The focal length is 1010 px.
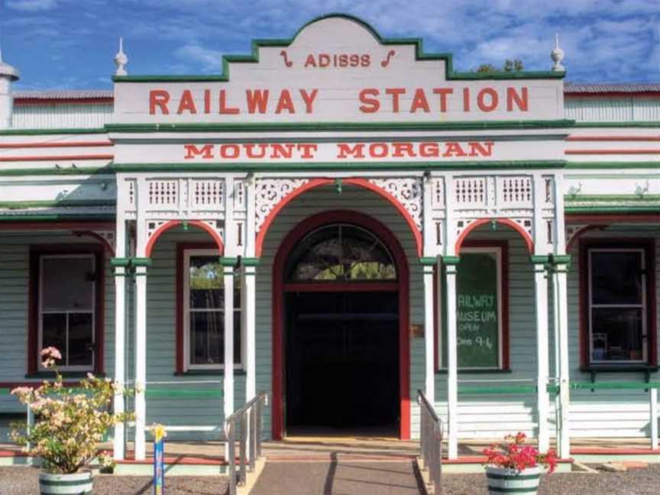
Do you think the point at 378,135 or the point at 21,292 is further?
the point at 21,292

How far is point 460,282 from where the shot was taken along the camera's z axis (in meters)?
15.0

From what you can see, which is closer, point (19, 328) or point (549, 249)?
point (549, 249)

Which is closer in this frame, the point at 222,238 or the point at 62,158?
the point at 222,238

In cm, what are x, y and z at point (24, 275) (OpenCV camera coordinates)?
(-465, 42, 1534)

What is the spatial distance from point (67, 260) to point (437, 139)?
615cm

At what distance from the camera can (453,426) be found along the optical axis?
41.1 feet

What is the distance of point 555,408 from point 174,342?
18.2 ft

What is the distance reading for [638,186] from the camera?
48.6 feet

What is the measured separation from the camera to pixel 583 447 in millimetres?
13719

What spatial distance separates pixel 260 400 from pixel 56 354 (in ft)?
9.65

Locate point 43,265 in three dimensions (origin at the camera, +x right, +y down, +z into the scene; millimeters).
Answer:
(-4390, 275, 15422)

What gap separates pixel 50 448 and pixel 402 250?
650cm

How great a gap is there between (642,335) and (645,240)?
142cm

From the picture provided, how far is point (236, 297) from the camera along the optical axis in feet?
49.2

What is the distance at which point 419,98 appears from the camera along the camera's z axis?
13.0 m

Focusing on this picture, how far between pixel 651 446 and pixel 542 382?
208cm

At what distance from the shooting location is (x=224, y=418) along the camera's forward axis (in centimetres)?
1359

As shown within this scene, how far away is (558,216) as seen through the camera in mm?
12789

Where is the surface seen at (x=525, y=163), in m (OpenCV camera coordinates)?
(2.49, -1.07, 12.81)

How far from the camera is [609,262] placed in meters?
15.1
